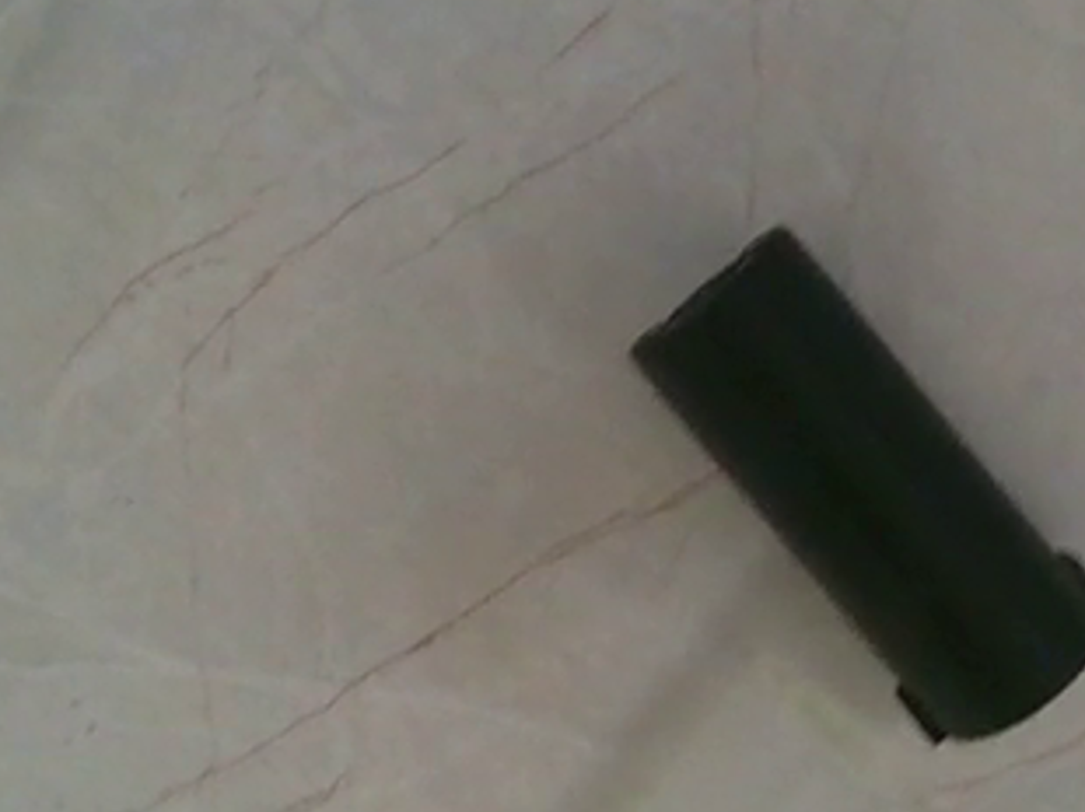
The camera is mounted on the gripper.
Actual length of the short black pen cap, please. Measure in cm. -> 3.8 cm
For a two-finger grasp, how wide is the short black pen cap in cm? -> 1.4 cm
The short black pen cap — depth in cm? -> 9.6 cm
